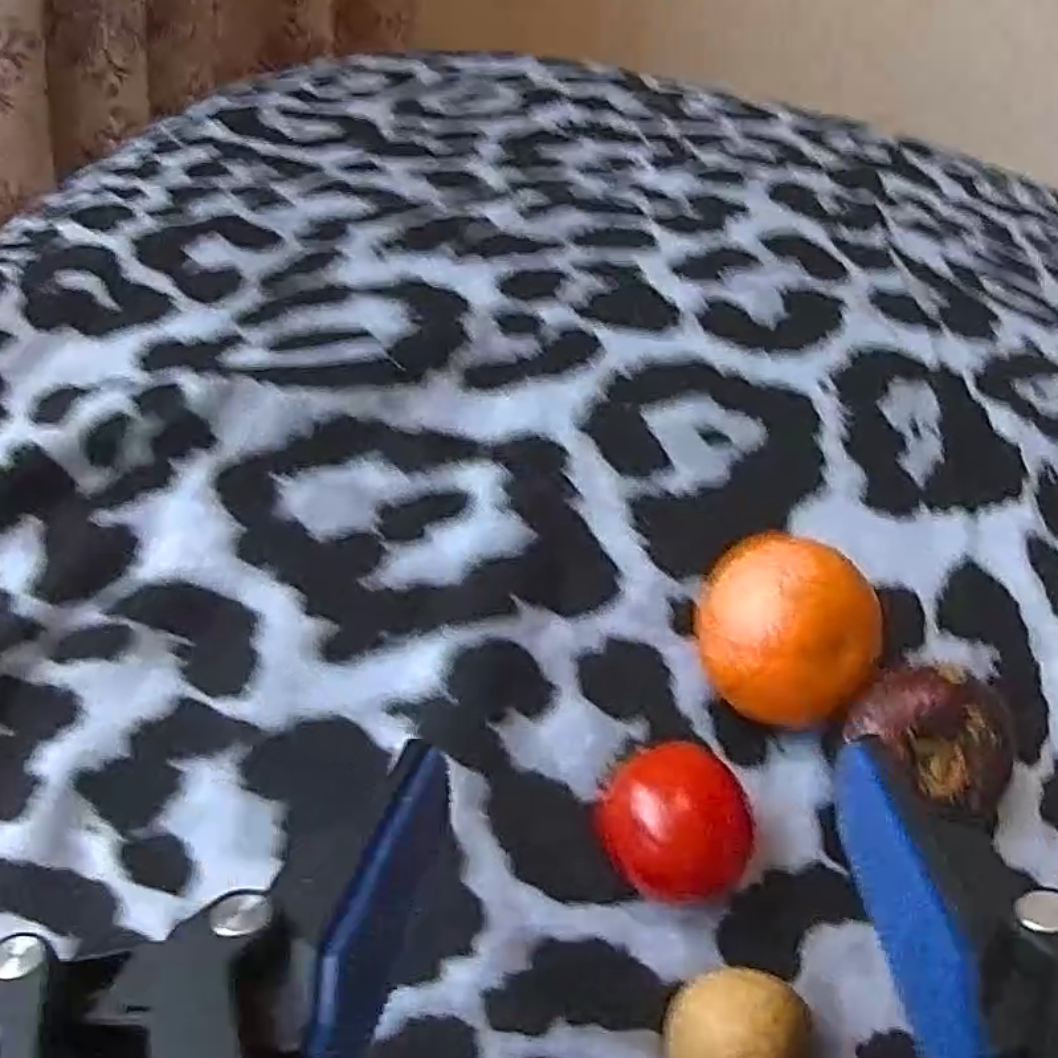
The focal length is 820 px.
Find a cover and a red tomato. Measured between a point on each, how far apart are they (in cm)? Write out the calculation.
Cover: pixel (385, 491), depth ≈ 19.5 cm
Red tomato: pixel (675, 821), depth ≈ 13.6 cm
Gap in the image plane ≈ 9.2 cm
Depth gap = 19.5 − 13.6 = 5.9 cm
Total distance = √(gap in the image plane² + depth gap²) = √(9.2² + 5.9²) = 10.9 cm
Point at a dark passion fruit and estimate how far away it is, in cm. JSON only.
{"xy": [938, 728], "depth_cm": 15.0}
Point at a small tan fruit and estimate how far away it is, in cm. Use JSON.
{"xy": [736, 1044], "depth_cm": 11.1}
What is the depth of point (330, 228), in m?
0.261
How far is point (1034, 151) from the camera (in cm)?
100.7
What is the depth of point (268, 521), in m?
0.181
